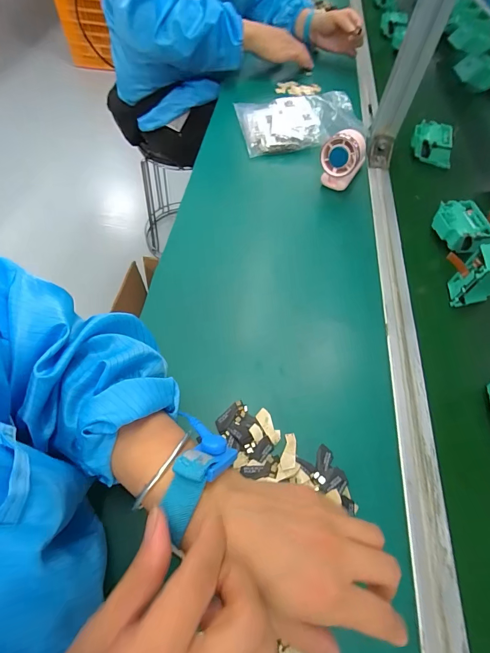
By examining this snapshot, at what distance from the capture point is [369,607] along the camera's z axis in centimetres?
18.6

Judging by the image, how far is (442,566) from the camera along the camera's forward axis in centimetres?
29.4

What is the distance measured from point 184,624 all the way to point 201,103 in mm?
1005

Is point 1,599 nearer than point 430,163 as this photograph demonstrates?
Yes

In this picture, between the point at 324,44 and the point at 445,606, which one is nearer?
the point at 445,606

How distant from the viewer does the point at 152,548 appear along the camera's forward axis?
0.176m

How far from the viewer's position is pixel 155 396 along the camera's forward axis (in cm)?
24.1

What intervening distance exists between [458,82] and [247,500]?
3.526ft

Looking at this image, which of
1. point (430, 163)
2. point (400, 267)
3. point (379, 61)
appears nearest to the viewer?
point (400, 267)

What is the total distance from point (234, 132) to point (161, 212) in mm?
951

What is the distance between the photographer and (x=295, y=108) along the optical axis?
2.061 ft

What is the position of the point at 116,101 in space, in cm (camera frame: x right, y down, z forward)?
(-34.3, -60.0, 91.2)

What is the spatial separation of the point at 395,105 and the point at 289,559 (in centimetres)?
67.1

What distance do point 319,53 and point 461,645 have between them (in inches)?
44.81

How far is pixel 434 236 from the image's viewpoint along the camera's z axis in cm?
53.9

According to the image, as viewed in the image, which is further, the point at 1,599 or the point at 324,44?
the point at 324,44

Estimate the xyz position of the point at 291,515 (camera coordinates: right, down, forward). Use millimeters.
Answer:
(27, 111, 201)

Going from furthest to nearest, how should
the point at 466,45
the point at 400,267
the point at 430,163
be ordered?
the point at 466,45 > the point at 430,163 > the point at 400,267

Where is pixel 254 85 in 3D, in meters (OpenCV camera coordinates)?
(0.022, -0.541, 0.768)

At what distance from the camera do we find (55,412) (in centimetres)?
24.8

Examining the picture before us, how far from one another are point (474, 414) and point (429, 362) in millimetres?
84

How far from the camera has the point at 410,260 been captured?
0.549 m

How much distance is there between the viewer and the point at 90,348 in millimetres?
272
